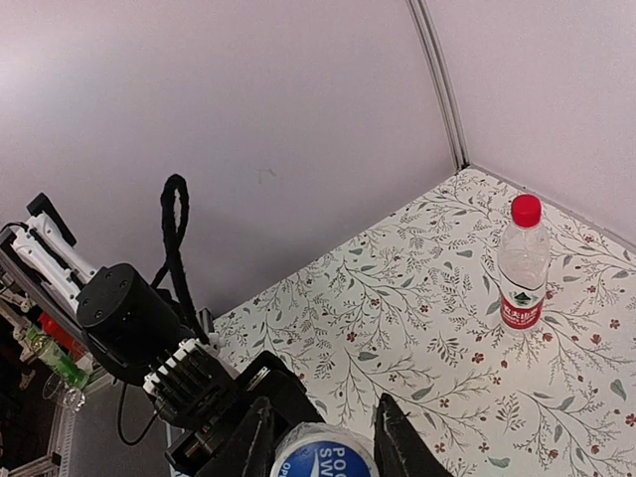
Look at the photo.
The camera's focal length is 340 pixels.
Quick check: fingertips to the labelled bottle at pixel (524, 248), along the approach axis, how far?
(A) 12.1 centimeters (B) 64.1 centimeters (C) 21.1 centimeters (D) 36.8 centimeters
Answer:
C
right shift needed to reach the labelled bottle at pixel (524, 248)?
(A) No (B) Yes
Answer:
B
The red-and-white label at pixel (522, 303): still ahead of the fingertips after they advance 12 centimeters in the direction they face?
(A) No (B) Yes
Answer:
B
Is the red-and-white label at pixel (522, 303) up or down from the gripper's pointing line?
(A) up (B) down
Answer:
B
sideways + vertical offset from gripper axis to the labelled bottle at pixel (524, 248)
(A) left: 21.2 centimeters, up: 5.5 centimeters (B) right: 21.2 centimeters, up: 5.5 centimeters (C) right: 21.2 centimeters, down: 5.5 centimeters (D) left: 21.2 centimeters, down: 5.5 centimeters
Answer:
C
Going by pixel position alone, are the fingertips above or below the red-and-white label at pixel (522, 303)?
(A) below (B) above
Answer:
A
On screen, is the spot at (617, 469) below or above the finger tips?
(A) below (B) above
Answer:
A
